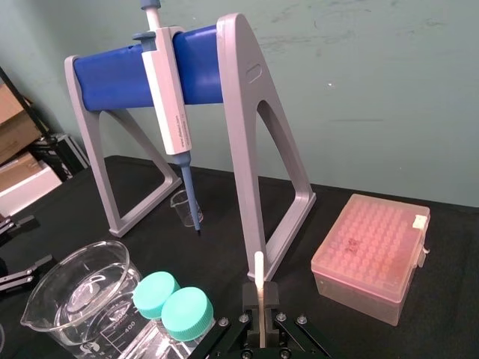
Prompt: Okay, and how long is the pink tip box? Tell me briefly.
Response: Roughly 12.4 cm at its longest.

